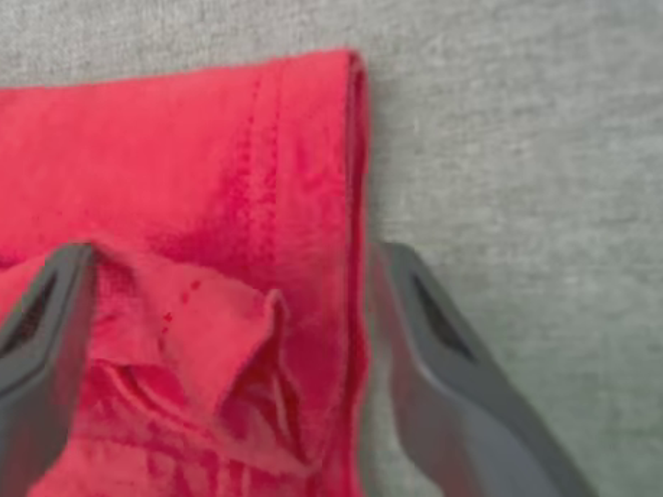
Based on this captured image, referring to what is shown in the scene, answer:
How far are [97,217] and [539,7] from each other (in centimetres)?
8.6

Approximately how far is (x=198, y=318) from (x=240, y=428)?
0.02 metres

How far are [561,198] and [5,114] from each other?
10.6cm

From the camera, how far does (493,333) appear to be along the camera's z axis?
0.389 feet

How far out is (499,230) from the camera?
0.12 m

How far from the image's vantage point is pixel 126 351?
0.12 m

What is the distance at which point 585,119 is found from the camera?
0.390ft

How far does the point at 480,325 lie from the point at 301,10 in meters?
0.07

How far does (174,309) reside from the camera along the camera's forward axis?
114 mm

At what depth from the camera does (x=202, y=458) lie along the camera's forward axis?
0.408ft

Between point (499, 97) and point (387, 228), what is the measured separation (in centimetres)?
2.9

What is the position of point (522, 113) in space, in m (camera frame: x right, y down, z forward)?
(0.031, -0.023, 0.122)

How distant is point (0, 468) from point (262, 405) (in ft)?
0.17

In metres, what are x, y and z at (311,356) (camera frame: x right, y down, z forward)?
(-0.004, 0.018, 0.120)

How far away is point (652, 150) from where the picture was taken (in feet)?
0.38

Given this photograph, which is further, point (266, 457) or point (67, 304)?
point (266, 457)

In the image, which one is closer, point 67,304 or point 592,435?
point 67,304

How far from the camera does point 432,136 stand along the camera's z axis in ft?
0.41

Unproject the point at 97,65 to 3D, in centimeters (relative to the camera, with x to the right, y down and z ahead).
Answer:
(-5.1, -4.0, 14.9)

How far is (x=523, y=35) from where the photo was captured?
12.4cm
